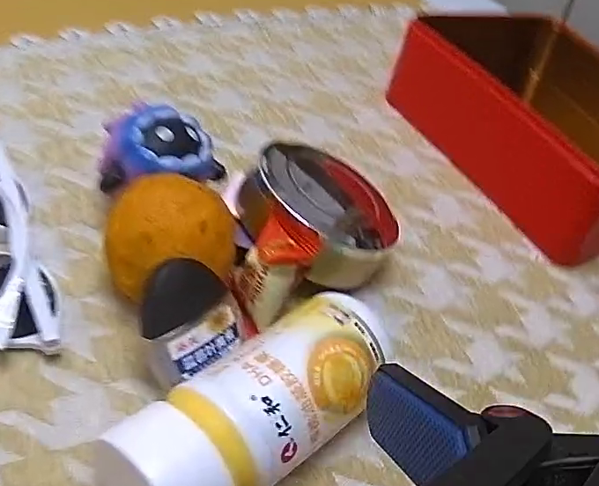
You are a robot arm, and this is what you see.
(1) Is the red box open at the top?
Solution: Yes, the red box is open.
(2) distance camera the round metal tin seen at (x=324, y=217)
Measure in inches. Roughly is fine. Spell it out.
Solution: eleven inches
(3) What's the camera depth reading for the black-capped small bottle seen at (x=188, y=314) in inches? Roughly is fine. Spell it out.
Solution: nine inches
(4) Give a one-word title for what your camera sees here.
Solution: Clutter
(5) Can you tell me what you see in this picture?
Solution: A cluster of small items, including an orange, a toy, a round tin, a packet and two bottles, sits on a patterned cloth near a red box and part of my gripper.
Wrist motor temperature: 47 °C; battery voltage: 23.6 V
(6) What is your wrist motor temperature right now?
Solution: It's 47 °C.
